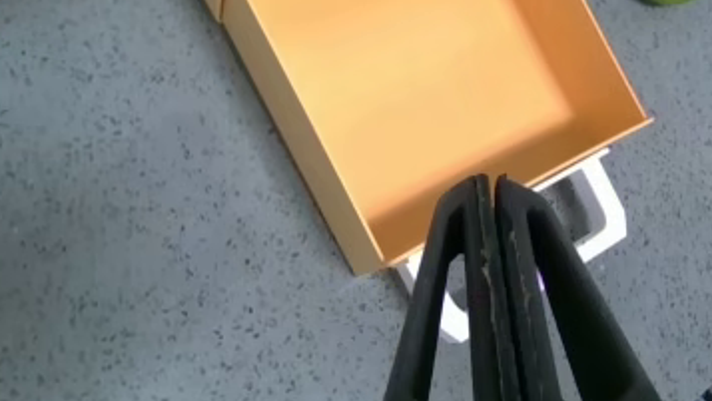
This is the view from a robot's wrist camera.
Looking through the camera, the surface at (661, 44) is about 47.4 centimetres away.
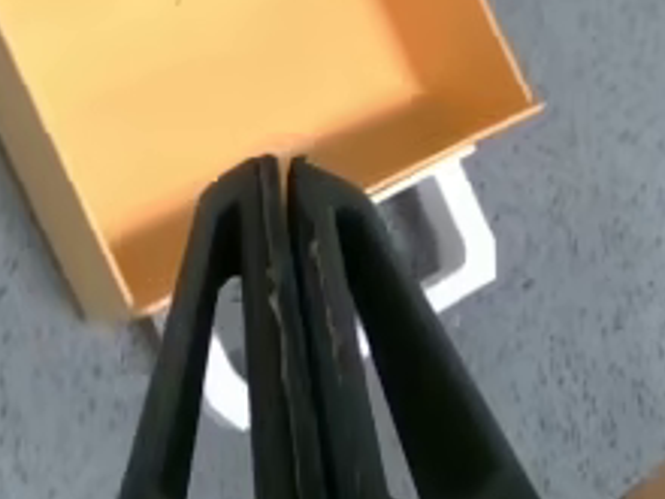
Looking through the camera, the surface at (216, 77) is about 40.9 centimetres away.
